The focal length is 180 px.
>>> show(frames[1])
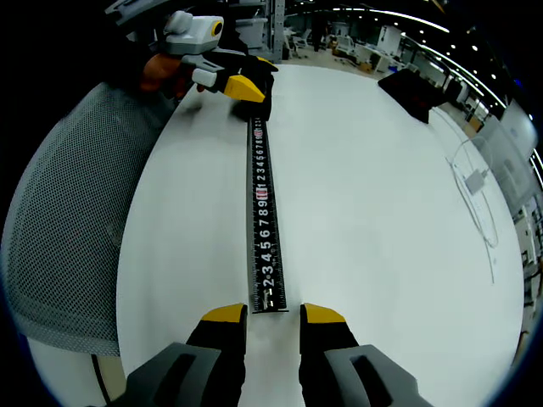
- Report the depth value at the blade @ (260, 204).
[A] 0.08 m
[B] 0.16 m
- B
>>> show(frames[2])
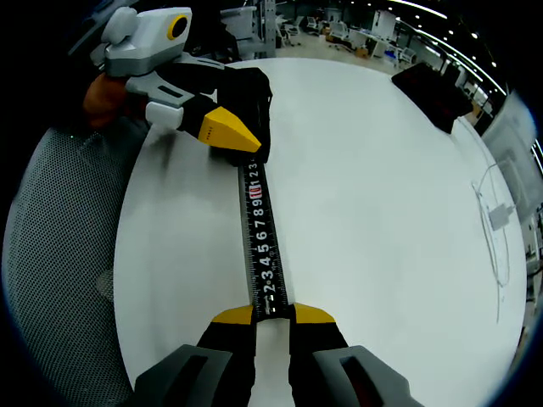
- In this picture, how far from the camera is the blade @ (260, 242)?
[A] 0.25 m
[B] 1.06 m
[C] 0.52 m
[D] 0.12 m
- D
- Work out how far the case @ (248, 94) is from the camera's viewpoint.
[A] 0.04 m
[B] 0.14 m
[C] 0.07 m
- B
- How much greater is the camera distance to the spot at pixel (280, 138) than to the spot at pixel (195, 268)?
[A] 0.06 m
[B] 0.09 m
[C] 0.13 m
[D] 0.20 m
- A
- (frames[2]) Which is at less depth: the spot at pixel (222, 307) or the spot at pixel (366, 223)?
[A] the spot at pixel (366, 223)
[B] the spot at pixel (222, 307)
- B
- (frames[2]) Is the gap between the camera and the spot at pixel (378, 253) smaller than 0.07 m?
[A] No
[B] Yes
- A
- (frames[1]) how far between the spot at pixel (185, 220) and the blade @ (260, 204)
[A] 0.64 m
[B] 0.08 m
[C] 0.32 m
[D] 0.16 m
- B
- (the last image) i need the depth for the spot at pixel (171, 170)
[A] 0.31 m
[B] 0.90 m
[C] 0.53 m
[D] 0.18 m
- D
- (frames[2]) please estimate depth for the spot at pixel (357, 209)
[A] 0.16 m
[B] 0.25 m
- A
